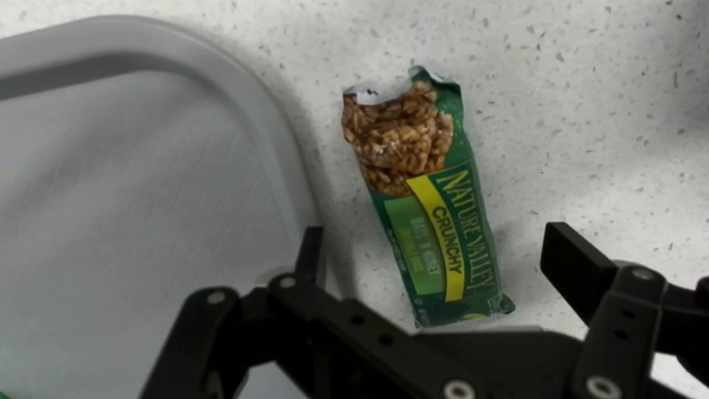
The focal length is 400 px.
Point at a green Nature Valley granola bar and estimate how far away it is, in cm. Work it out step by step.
Pixel: (402, 125)
Edges: (377, 211), (479, 185)
Apparent size = sqrt((479 - 377)**2 + (211 - 185)**2) = 105 px
True size ~ 4.0 cm
Distance from the camera = focal length * true size / apparent size = 400 * 4.0 / 105 = 15.2 cm
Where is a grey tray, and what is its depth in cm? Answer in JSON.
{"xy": [158, 208], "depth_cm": 18.4}
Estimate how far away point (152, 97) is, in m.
0.158
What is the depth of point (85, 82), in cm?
15.5
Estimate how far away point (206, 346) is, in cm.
8.8
